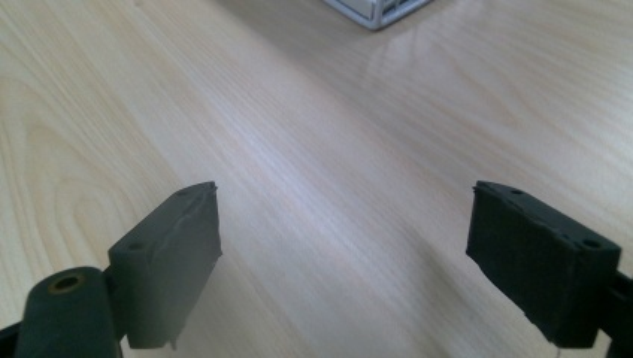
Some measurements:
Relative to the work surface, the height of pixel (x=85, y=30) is 0cm.
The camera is 12cm above the work surface.
